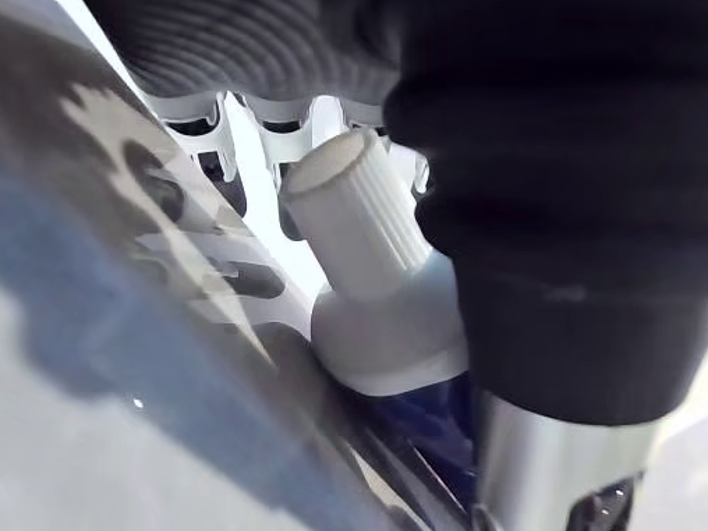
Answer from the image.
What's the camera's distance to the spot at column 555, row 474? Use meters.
0.067 m

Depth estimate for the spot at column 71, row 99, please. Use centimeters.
7.9 cm

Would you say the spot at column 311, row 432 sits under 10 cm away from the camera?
yes

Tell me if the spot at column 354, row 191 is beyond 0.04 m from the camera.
yes

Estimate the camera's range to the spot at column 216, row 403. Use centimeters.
6.4 cm

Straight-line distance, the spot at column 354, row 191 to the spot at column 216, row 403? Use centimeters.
4.5 cm

